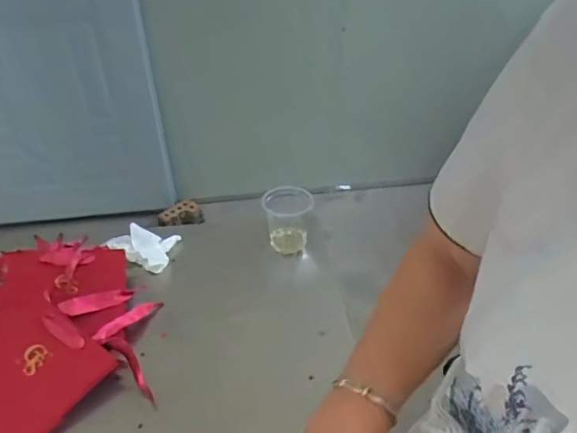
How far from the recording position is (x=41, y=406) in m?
0.487

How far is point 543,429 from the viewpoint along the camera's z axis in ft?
0.661

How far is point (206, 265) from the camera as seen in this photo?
27.90 inches

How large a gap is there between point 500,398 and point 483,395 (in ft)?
0.039

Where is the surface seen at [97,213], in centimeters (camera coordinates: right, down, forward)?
(-89.8, -1.4, 227.3)

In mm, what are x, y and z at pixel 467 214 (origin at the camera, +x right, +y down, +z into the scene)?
(122, -2, 332)

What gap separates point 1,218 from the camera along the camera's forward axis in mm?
2099

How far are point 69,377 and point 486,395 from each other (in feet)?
1.401

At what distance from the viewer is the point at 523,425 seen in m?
0.209

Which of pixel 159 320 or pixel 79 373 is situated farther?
pixel 159 320

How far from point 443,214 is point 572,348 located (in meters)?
0.153

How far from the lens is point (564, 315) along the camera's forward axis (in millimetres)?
202

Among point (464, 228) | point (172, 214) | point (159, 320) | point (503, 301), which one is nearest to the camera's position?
point (503, 301)

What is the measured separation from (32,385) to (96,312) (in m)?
0.109

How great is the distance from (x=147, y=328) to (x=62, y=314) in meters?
0.099

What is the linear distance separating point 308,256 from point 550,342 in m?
0.512

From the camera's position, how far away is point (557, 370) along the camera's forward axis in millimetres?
198

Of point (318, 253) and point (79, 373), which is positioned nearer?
point (79, 373)

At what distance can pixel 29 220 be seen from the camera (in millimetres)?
2163

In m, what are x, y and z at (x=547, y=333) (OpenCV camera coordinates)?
(0.110, 0.050, 0.206)

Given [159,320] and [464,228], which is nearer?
[464,228]

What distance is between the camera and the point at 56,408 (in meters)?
0.489

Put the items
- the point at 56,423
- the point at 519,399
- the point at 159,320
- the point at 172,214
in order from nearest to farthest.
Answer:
1. the point at 519,399
2. the point at 56,423
3. the point at 159,320
4. the point at 172,214
